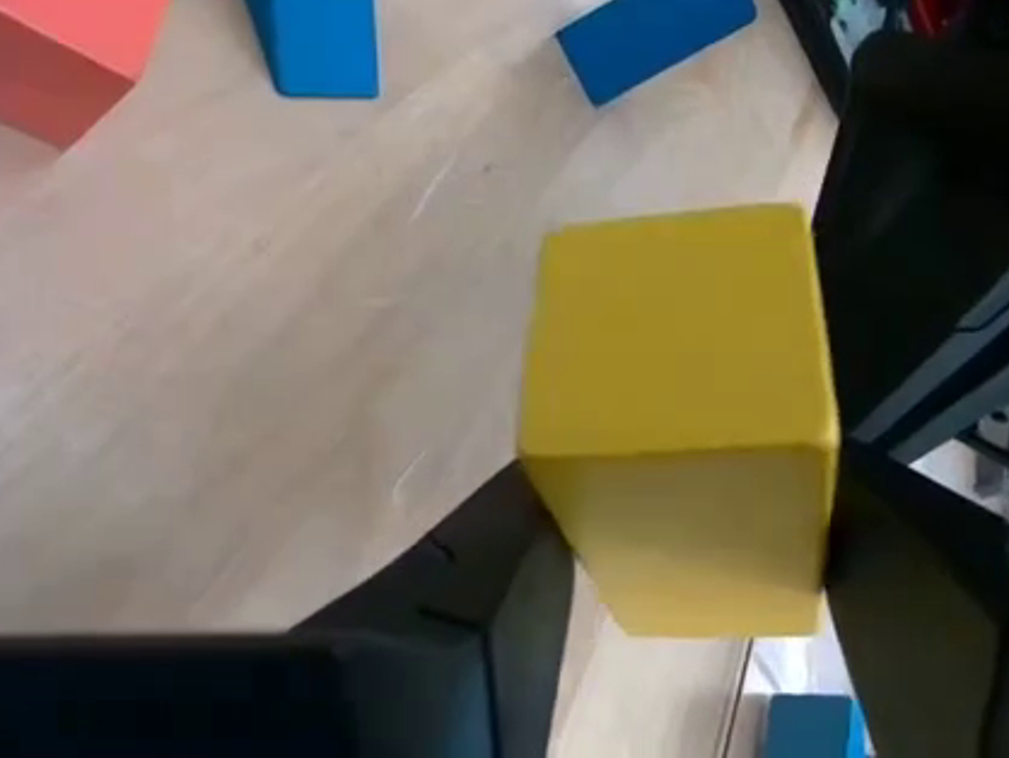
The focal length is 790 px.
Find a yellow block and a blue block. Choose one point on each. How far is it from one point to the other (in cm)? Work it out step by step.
Yellow block: at (677, 428), depth ≈ 7.4 cm
Blue block: at (686, 8), depth ≈ 26.7 cm
Offset in the image plane ≈ 11.9 cm
Depth offset = 26.7 − 7.4 = 19.3 cm
Distance = √(offset in the image plane² + depth offset²) = √(11.9² + 19.3²) = 22.7 cm
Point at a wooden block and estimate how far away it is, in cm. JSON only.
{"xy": [805, 713], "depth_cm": 25.4}
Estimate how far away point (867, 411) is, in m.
0.113
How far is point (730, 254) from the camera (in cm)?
8.5
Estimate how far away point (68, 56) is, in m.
0.120
